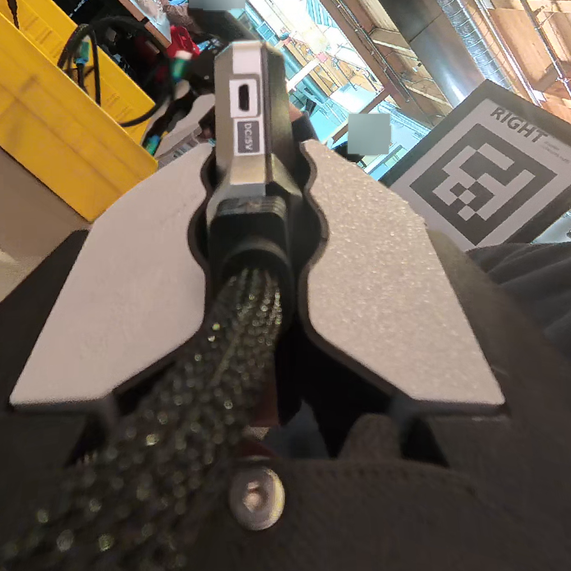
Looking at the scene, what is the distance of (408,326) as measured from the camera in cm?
7.7

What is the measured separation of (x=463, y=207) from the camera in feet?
2.32

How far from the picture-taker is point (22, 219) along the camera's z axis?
0.38 meters

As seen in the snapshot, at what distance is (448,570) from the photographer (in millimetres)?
52

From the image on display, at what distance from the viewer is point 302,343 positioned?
78 millimetres

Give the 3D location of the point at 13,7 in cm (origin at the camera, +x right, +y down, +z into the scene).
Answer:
(-33.7, -34.4, 47.8)

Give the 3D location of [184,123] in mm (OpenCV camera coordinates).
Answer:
(-114, -186, 476)

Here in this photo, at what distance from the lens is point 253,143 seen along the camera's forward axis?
0.310 ft

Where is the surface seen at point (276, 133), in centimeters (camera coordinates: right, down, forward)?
(-0.2, -3.5, 9.8)

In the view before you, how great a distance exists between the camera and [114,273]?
0.08 meters

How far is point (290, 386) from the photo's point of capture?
92mm

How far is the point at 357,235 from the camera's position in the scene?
0.09m
